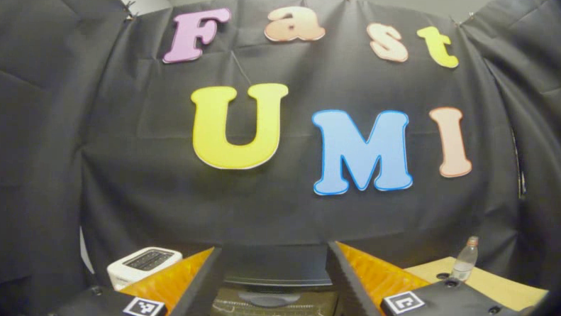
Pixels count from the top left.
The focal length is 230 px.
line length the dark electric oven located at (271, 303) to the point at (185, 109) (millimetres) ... 766
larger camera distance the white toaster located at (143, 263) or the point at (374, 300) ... white toaster located at (143, 263)
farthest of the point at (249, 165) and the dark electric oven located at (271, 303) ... point at (249, 165)
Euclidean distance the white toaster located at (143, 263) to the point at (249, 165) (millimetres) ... 474
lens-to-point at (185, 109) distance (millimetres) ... 787
